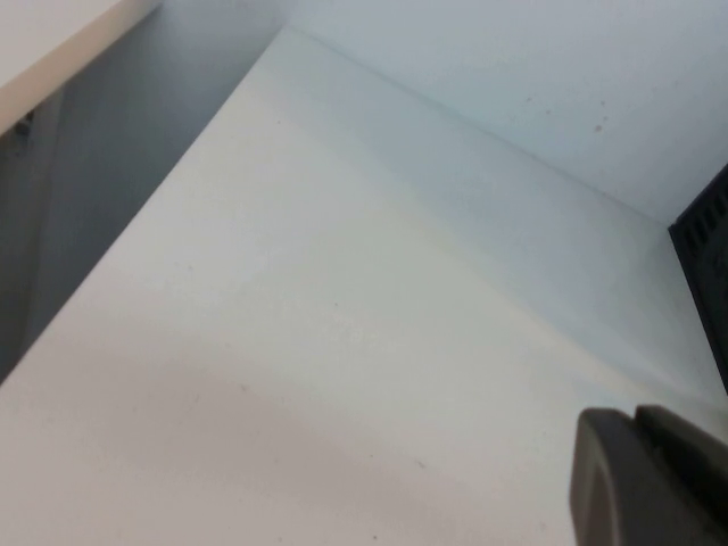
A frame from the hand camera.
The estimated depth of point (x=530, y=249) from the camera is 49 centimetres.
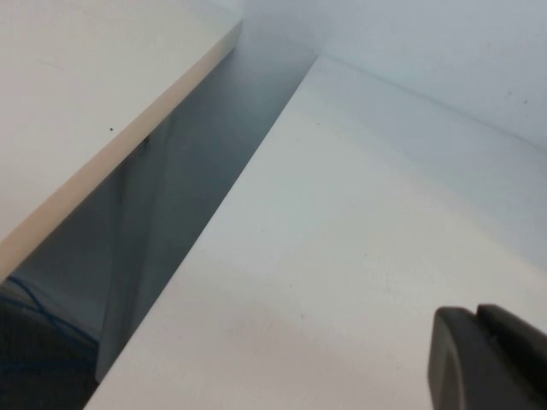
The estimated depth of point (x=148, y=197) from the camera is 76 centimetres.
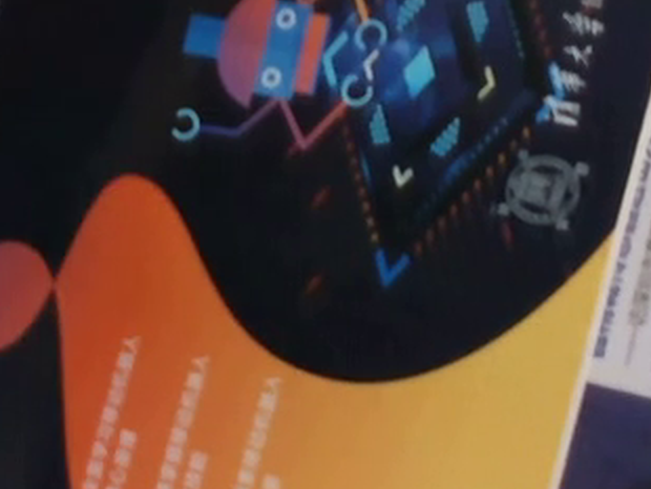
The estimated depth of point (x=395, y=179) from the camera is 25 centimetres.
